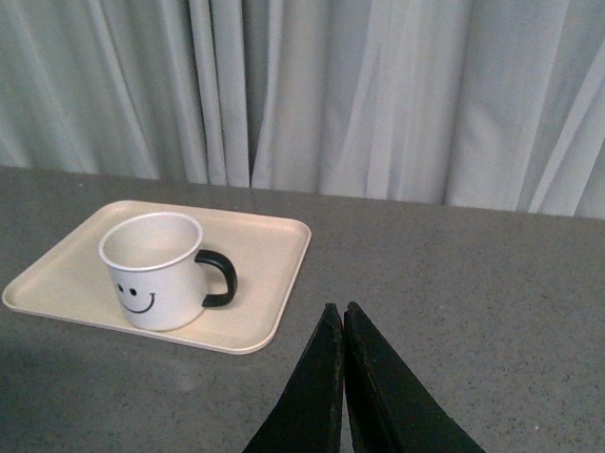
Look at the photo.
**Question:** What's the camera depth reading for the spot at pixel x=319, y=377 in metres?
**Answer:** around 0.073 m

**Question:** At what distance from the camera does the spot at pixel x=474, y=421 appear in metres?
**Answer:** around 0.330 m

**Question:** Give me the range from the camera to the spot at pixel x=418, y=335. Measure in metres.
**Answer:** around 0.406 m

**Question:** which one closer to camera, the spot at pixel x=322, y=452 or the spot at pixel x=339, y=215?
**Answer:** the spot at pixel x=322, y=452

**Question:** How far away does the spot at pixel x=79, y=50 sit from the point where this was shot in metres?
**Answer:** around 0.613 m

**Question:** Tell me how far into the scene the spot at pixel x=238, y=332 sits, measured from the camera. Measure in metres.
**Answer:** around 0.412 m

